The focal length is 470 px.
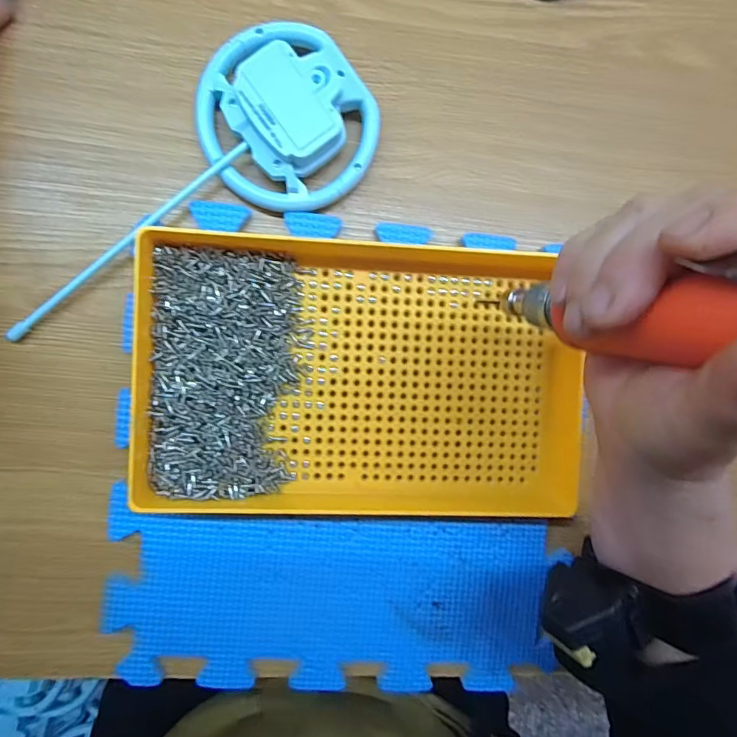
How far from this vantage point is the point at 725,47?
0.321 m

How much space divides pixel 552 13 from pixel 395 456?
30.0cm

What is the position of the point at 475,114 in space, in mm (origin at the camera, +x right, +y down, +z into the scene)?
(68, -163, 307)

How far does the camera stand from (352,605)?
0.292m

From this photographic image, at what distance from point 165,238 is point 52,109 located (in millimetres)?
111

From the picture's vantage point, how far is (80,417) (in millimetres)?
283

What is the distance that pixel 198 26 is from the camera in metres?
0.286

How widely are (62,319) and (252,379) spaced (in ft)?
0.397

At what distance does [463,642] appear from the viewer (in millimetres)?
302

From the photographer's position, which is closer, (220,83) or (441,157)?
(220,83)

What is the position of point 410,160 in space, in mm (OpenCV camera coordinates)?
(27, -131, 302)

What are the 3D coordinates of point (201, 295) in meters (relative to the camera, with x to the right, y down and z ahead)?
(-0.092, -0.040, 0.260)

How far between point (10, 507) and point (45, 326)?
105 millimetres

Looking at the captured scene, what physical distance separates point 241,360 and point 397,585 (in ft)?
0.555

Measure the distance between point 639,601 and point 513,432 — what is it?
4.17 inches

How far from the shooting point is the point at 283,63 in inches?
10.26

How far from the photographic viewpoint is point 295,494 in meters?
0.276

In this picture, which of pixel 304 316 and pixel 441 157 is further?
pixel 441 157

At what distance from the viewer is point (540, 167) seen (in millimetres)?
305

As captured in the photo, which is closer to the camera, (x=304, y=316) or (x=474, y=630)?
(x=304, y=316)

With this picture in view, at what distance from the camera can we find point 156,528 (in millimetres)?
278
